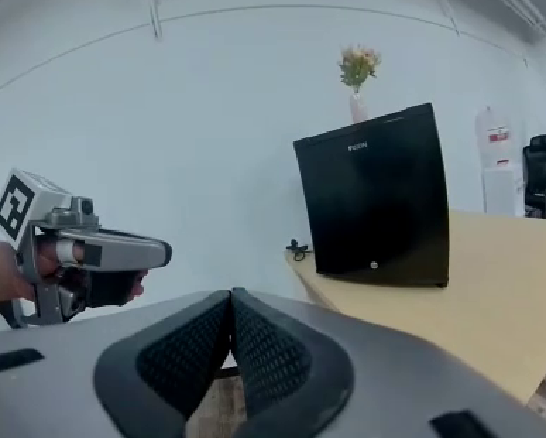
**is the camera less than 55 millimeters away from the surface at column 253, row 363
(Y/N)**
N

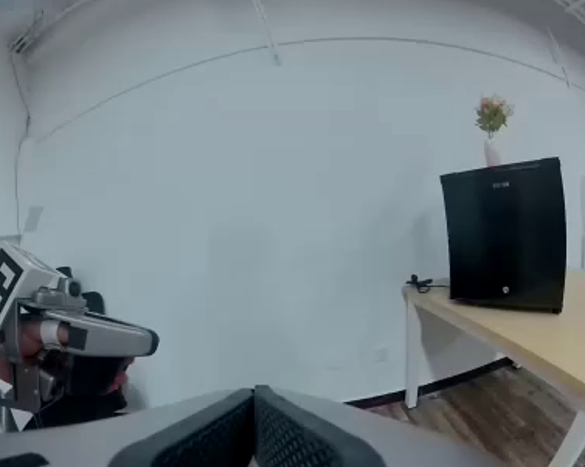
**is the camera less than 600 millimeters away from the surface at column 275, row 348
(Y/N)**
N

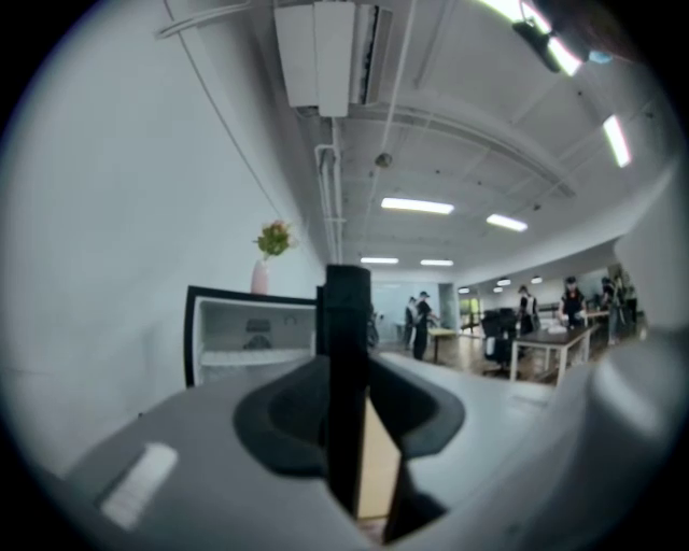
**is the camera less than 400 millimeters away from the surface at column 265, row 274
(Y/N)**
N

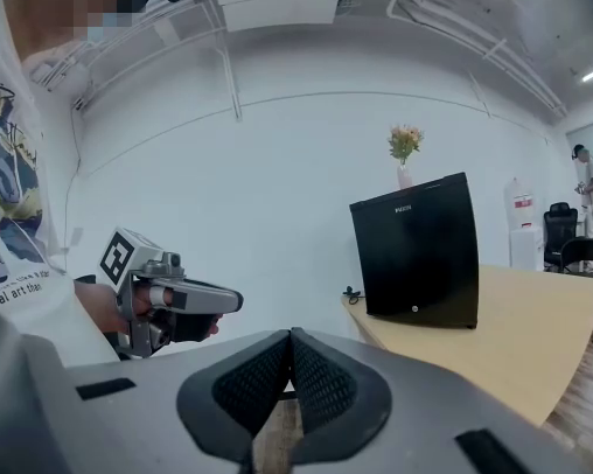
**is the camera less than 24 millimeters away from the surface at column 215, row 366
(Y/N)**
N

